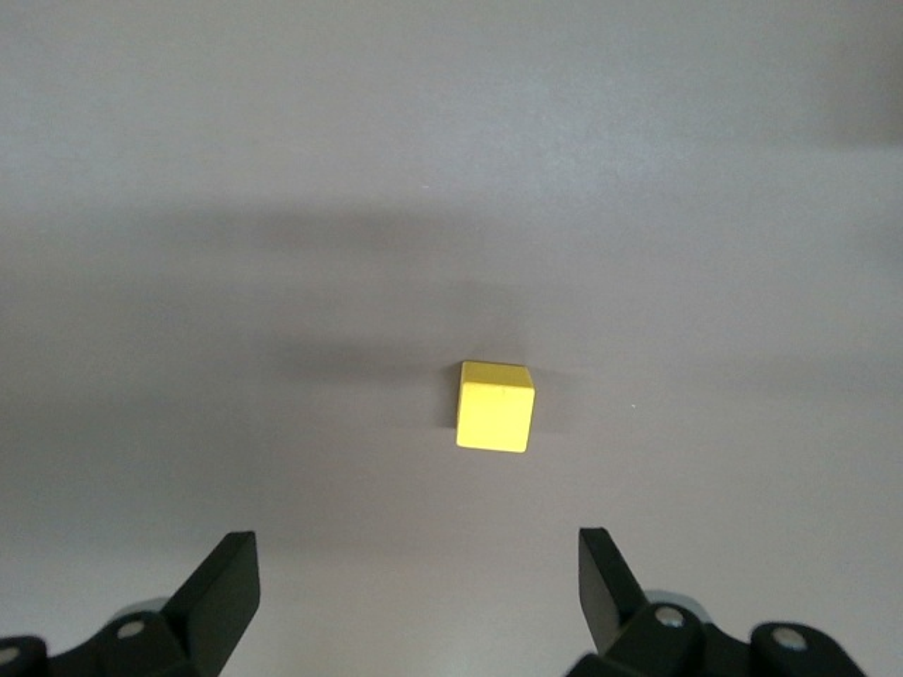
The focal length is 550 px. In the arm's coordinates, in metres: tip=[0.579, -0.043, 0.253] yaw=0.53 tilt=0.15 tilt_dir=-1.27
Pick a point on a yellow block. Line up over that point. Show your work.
Yellow block: pixel (497, 391)
Going straight down, the gripper lands at: (448, 331)
Offset right in the image ≈ 0.034 m
Offset up in the image ≈ -0.031 m
Image right, in the arm's axes = (cos(yaw), sin(yaw)) = (cos(0.53), sin(0.53)) = (0.863, 0.506)
Image up, in the arm's axes = (-sin(yaw), cos(yaw)) = (-0.506, 0.863)
Move = offset right × image right + offset up × image up = 0.034 × (0.863, 0.506) + (-0.031) × (-0.506, 0.863) = (0.045, -0.010) m
New position = tip + move = (0.579, -0.043) + (0.045, -0.010) = (0.624, -0.053) m
Distance to move = √(0.045² + (-0.010)²) = 0.046 m
Lined up before the move (within 0.02 m)? 0.046 ≥ 0.02, so no
